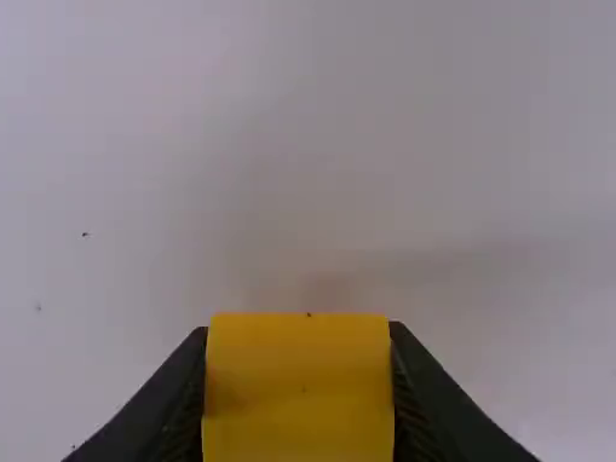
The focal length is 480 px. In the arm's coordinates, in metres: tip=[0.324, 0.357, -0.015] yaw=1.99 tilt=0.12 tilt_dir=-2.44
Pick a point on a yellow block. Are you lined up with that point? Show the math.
Yellow block: at (299, 403)
Spot straight below the gripper: (302, 351)
Gap right in the picture ≈ 0.000 m
Gap up in the picture ≈ 0.005 m (measured parallel to the ground, though from here the point appears below the landing spot)
Picture right, in the arm's axes = (cos(yaw), sin(yaw)) = (cos(1.99), sin(1.99)) = (-0.407, 0.913)
Picture up, in the arm's axes = (-sin(yaw), cos(yaw)) = (-0.913, -0.407)
Move = gap right · picture right + gap up · picture up = 0.000 · (-0.407, 0.913) + 0.005 · (-0.913, -0.407) = (-0.005, -0.002) m
Target = tip + move = (0.324, 0.357) + (-0.005, -0.002) = (0.319, 0.355) m
Distance to move = √((-0.005)² + (-0.002)²) = 0.005 m
Lined up (within 0.02 m)? 0.005 < 0.02, so yes
